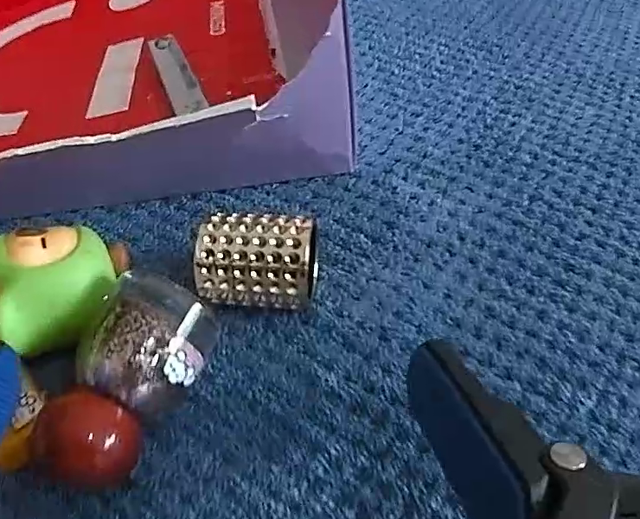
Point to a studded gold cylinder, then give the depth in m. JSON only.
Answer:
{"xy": [253, 262], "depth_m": 0.131}

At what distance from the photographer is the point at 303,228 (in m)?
0.133

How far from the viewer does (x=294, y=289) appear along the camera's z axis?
133 mm

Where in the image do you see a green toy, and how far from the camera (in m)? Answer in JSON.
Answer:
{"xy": [46, 293], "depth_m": 0.117}

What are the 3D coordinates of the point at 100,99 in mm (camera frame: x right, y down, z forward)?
(-95, -70, 211)

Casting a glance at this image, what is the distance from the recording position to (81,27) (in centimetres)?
25.9

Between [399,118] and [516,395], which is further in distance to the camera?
[399,118]

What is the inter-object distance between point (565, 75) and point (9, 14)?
1.094ft

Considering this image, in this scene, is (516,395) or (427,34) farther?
(427,34)

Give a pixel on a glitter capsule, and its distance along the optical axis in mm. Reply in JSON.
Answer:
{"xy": [145, 344], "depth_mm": 115}

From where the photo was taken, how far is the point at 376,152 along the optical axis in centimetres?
18.2

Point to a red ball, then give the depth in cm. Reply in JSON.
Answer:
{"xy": [89, 435], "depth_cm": 10.5}

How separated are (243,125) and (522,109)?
115mm

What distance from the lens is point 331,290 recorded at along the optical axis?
0.149 metres

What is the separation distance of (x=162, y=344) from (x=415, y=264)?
75mm

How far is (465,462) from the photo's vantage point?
0.289ft

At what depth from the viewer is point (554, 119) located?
0.188 metres

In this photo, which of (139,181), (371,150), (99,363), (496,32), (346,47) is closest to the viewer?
(99,363)

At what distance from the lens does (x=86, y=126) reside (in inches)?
7.86

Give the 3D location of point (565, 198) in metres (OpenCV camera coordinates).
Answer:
(0.083, -0.018, 0.164)

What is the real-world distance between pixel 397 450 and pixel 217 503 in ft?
0.142
